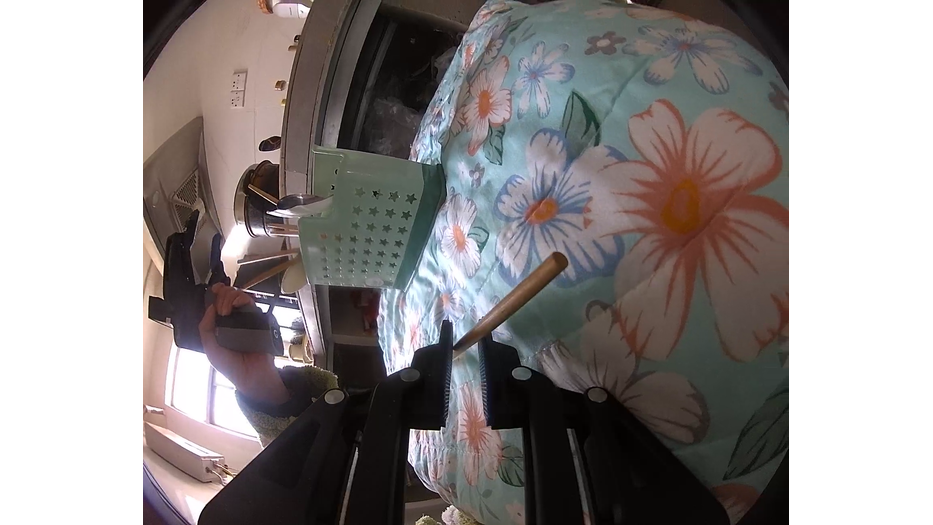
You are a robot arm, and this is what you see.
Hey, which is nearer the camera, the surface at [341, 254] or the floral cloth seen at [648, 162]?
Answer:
floral cloth seen at [648, 162]
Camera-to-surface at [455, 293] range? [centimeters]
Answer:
18.5
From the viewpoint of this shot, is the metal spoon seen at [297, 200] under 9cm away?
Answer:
no
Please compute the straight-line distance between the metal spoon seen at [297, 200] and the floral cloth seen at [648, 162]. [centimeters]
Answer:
24.3
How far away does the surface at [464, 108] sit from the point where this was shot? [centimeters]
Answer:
17.2
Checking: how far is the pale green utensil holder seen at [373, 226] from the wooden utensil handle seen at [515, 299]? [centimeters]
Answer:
19.6
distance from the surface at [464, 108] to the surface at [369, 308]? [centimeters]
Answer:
123.3
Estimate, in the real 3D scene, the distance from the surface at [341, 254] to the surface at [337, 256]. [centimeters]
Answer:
0.7
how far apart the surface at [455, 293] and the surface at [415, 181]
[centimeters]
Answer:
11.3
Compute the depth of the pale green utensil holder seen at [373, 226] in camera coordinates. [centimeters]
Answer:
23.4
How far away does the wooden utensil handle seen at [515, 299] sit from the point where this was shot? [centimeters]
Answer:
7.5
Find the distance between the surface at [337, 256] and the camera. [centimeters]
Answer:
25.1
